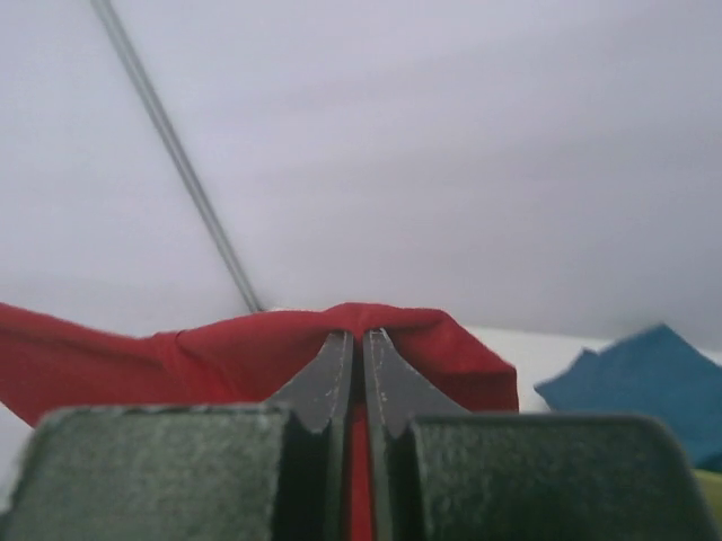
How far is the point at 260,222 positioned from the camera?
1.073 meters

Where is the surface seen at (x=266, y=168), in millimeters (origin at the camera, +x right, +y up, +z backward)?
(-208, 235, -955)

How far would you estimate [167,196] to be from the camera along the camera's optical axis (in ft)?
3.358

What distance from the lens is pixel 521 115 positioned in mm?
665

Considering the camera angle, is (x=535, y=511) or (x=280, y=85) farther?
(x=280, y=85)

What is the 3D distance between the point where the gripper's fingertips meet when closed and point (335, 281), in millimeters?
939

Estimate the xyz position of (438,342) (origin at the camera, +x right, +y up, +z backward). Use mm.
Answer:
(26, -22, -151)

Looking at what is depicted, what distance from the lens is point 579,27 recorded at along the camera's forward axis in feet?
1.877

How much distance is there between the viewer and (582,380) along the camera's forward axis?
27.47 inches

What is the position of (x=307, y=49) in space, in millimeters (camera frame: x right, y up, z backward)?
(-95, 392, -754)

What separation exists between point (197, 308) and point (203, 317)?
3.2cm

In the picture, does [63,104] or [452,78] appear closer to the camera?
[452,78]

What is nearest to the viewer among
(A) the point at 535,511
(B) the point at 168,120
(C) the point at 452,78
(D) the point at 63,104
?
(A) the point at 535,511

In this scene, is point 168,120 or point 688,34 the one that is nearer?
point 688,34

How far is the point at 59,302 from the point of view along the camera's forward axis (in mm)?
841

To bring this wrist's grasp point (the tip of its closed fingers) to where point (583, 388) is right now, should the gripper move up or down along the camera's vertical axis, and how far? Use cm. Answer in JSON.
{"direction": "down", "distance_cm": 15.8}

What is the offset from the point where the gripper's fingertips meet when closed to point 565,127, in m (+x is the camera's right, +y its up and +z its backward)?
(0.303, 0.238, -0.499)

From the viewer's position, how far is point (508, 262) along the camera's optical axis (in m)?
0.831

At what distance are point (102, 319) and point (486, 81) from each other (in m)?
0.866

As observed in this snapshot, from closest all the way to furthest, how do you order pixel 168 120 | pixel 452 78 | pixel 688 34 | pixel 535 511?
pixel 535 511
pixel 688 34
pixel 452 78
pixel 168 120

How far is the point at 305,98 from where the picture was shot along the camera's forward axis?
812 mm

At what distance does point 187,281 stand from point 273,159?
39.0 cm

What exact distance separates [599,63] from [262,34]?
21.63 inches

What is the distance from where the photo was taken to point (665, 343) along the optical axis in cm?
70.0

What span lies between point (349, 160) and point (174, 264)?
51.1 centimetres

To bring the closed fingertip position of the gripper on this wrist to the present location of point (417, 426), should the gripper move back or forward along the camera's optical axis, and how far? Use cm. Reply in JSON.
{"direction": "back", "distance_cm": 11.6}

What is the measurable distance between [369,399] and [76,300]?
38.13 inches
